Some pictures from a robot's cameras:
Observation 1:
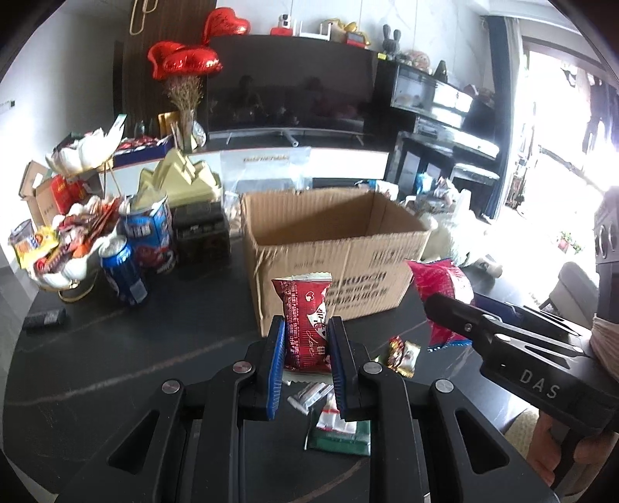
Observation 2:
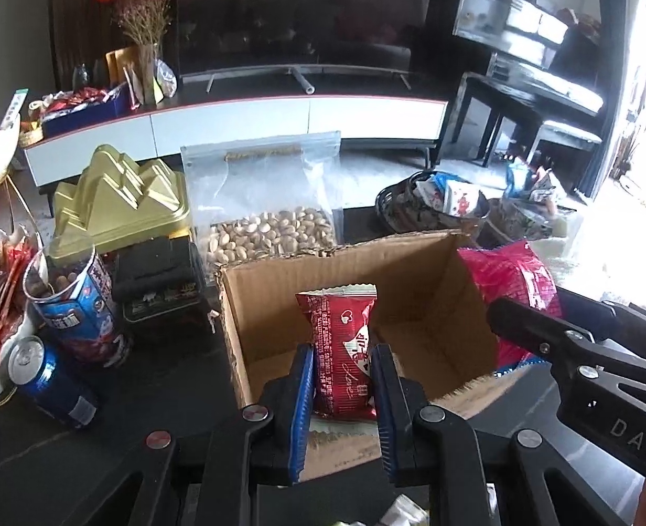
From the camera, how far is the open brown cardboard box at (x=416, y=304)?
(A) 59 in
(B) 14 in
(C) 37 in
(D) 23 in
(B)
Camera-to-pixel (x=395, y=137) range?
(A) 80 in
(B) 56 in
(B)
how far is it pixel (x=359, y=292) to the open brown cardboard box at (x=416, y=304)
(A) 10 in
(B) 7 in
(A)
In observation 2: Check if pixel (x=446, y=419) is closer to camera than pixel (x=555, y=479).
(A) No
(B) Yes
(A)
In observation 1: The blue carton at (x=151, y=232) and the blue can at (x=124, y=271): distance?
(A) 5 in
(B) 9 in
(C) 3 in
(C)
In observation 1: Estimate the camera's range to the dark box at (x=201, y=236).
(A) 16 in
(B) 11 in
(A)
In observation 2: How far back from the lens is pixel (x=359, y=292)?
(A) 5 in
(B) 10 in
(A)
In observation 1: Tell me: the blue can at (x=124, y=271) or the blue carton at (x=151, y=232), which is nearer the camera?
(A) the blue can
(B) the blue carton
(A)
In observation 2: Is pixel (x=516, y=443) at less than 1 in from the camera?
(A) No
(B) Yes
(A)
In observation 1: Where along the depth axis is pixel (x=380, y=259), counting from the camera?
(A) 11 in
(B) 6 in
(A)
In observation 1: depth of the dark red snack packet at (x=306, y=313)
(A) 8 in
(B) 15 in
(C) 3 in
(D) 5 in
(D)
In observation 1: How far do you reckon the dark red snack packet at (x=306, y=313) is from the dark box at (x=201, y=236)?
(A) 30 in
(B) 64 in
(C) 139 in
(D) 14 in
(D)
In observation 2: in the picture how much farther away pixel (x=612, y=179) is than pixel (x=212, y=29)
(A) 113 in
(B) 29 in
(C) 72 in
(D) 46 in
(D)
